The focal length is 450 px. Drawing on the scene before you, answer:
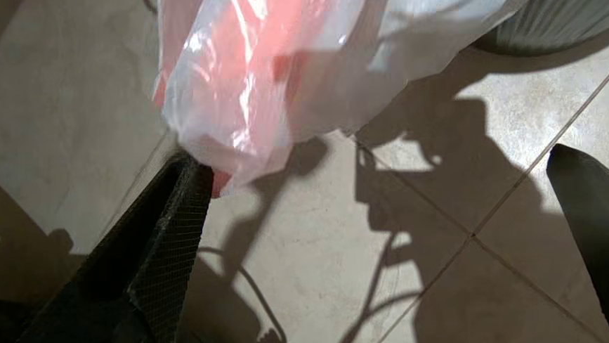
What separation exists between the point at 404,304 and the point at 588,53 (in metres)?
0.26

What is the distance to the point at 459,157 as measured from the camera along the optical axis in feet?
1.24

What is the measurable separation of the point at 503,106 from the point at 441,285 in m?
0.16

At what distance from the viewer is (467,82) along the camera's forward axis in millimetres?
373

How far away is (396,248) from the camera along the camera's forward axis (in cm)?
40.2

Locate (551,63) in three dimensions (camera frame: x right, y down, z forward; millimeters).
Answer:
(198, -87, 348)

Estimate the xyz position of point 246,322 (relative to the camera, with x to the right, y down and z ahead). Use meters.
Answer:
(-0.057, 0.151, 0.464)

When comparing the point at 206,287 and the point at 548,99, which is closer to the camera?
the point at 548,99

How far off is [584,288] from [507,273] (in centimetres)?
6.0

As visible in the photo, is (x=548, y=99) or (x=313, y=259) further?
(x=313, y=259)

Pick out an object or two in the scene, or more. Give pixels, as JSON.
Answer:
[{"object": "new bag", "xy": [247, 61]}]

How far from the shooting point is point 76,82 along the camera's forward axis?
53.0 cm

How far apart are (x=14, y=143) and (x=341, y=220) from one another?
1.354 ft

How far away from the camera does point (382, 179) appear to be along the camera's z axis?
0.40 metres

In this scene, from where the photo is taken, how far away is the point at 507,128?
36.2 cm

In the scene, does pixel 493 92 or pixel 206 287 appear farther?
pixel 206 287

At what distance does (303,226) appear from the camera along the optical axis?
435 millimetres

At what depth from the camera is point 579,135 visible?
13.48 inches
